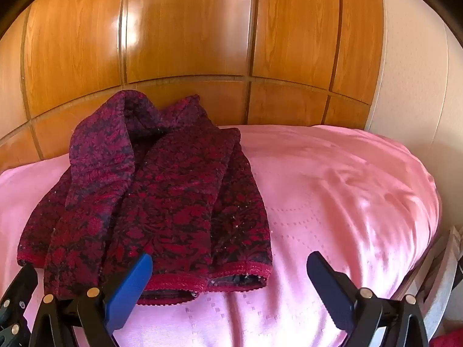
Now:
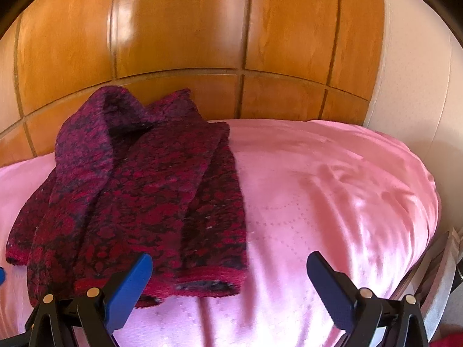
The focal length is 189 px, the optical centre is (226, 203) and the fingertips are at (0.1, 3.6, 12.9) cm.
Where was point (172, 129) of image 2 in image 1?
[186, 135]
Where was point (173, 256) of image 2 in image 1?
[206, 253]
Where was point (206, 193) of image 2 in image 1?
[228, 196]
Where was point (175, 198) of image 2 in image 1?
[201, 200]
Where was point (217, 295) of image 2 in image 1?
[245, 289]
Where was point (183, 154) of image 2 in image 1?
[202, 158]
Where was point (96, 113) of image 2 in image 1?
[117, 116]
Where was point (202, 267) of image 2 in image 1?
[232, 263]
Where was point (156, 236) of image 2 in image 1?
[187, 235]
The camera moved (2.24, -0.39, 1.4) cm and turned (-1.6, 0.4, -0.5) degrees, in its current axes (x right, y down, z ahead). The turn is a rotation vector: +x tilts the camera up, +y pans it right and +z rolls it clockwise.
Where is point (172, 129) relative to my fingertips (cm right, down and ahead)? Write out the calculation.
In image 1: (186, 135)
Lens distortion: too large to triangulate
Depth ≈ 30.0 cm
Right of the camera ≈ -9.3 cm
Down from the camera ≈ -12.7 cm
Offset = (right, down, depth) − fingertips = (-9.3, -12.7, 30.0) − (0.1, 3.6, 12.9) = (-9.4, -16.3, 17.1) cm
Is that point where the fingertips would close? no
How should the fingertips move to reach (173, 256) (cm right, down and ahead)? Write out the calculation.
In image 1: (206, 253)
Lens distortion: small
With the camera's turn undone = (206, 253) rotated by (1.6, -0.4, 0.5) degrees = (204, 247)
Disparity in x = 204 − 173 = 31 px
Pixels from centre = 204 − 226 = -22 px
Depth = (focal length × move right − pixels from centre × move ahead) / disparity = (189 × 2.24 − (-22) × 1.4) / 31 = (423.36 − (-30.8)) / 31 = 454.16 / 31 = 14.7 cm
Right of the camera ≈ -4.3 cm
Down from the camera ≈ 4.3 cm
Offset = (right, down, depth) − fingertips = (-4.3, 4.3, 14.7) − (0.1, 3.6, 12.9) = (-4.4, 0.7, 1.8) cm
Is that point where the fingertips would close? maybe
